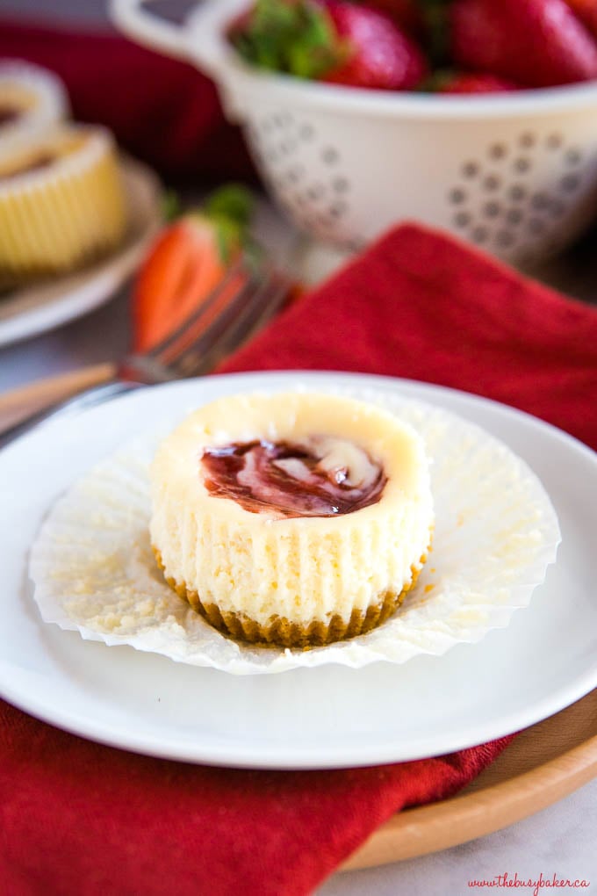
what is distance between the white paper liner near (430, 617) and the red strawberry near (473, 83)
In inches, please. 9.4 inches
So which is further, the red jam swirl near (291, 478) or the red strawberry near (473, 83)? The red strawberry
What's the z-distance of the graham cracker crust near (290, 628) from the camera? In inches, please. 12.7 inches
